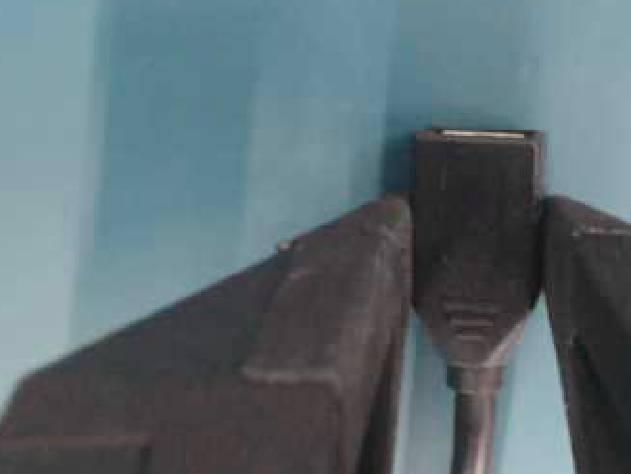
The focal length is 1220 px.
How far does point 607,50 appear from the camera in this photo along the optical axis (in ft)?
0.523

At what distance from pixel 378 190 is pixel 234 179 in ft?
0.064

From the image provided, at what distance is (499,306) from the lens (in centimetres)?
16.0

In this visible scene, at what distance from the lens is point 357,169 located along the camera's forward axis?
164 millimetres

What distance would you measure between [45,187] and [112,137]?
0.038ft

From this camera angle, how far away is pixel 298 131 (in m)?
0.164

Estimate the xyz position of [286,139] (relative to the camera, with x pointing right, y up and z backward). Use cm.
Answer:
(-0.4, 1.3, -16.4)

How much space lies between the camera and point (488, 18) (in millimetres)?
159

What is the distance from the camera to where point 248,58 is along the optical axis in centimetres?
16.3

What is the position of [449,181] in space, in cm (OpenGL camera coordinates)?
(1.8, 0.7, -16.0)

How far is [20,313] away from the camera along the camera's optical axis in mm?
172

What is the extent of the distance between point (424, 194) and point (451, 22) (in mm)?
23

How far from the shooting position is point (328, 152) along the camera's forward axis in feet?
0.538

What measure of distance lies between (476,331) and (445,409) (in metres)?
0.021

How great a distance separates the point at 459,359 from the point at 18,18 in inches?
2.90

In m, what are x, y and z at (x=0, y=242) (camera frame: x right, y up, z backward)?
(-0.043, -0.001, -0.170)

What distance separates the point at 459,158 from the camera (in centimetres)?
15.9

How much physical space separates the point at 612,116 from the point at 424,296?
1.38 inches
